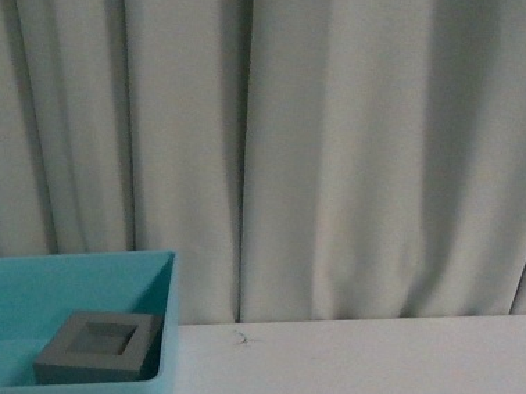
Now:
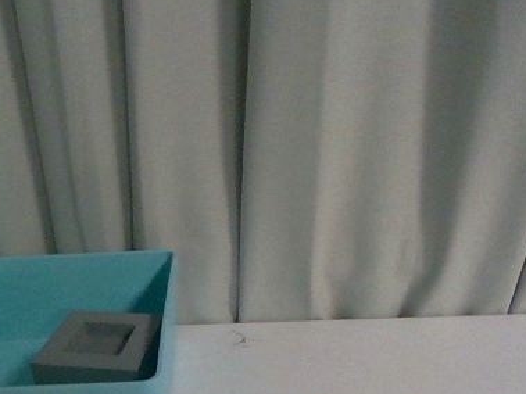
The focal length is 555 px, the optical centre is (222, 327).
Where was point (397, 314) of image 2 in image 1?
[399, 314]
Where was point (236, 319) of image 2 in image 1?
[238, 320]
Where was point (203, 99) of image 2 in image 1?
[205, 99]
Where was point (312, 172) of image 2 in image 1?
[314, 173]
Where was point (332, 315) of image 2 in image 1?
[334, 315]
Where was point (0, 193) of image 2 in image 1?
[2, 193]
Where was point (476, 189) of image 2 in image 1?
[478, 190]
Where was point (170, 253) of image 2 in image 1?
[171, 253]
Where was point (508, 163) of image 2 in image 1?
[510, 163]
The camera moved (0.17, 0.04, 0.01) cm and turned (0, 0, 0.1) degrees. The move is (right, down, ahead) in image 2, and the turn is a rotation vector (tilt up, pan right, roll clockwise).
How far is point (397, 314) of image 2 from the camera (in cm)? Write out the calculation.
In image 1: (399, 314)
Lens distortion: small
Corrected for the turn = (399, 314) rotated by (0, 0, -0.1) degrees = (399, 314)
Shift in x = 399 - 397 = 2 px, too small to triangulate
Depth by eye ≈ 66.1 cm
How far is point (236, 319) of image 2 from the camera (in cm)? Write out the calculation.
In image 1: (238, 320)
Lens distortion: small
Corrected for the turn = (238, 320) rotated by (0, 0, -0.1) degrees = (238, 320)
Shift in x = 238 - 236 = 2 px, too small to triangulate
Depth by eye ≈ 65.9 cm
